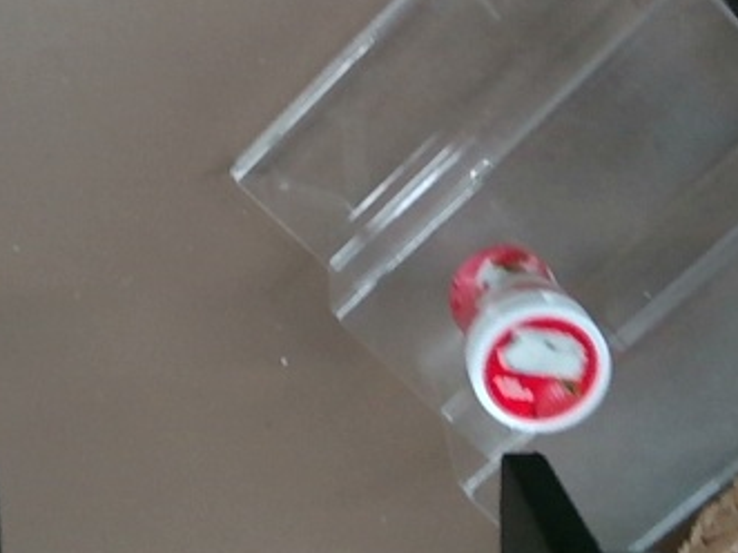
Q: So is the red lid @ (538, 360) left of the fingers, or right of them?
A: The red lid @ (538, 360)? right.
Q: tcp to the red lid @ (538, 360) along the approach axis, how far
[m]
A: The red lid @ (538, 360) is 0.179 meters ahead.
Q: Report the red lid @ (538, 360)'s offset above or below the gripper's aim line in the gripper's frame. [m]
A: The gripper should go 0.046 meters down.
